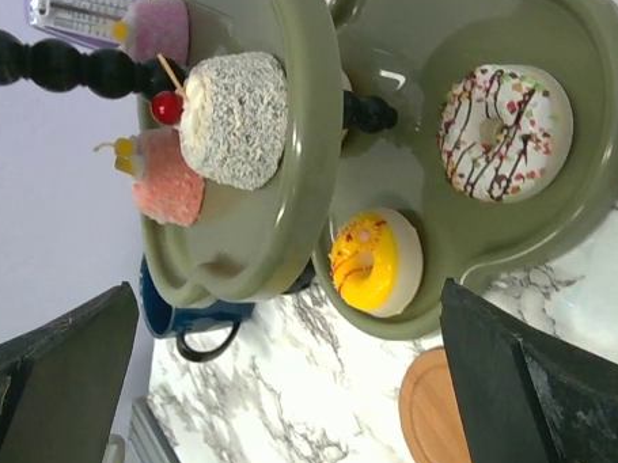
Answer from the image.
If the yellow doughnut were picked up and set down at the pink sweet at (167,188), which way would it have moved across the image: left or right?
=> left
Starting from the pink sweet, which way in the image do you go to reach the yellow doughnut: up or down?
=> down
